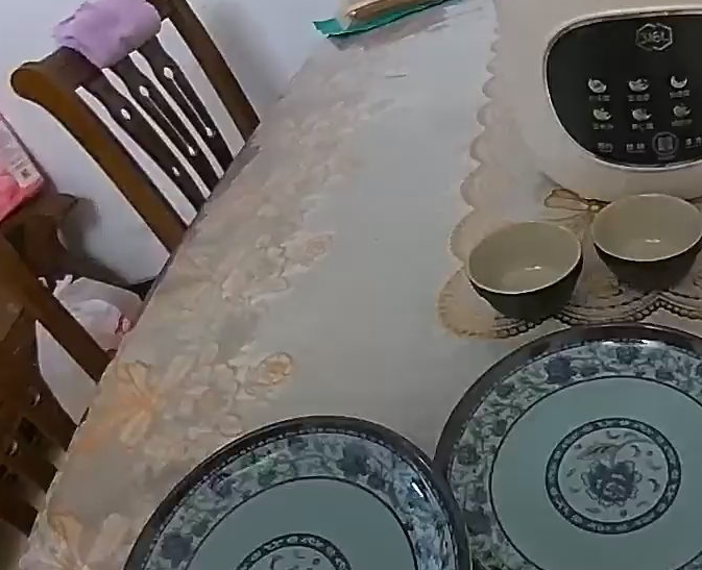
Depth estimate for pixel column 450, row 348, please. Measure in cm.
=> 33.8 cm
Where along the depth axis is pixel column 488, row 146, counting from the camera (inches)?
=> 19.4 in
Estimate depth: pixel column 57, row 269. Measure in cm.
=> 172.9 cm
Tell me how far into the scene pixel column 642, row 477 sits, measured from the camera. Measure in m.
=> 0.233 m
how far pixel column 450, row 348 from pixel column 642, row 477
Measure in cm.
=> 13.0 cm
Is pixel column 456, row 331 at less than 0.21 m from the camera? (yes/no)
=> No
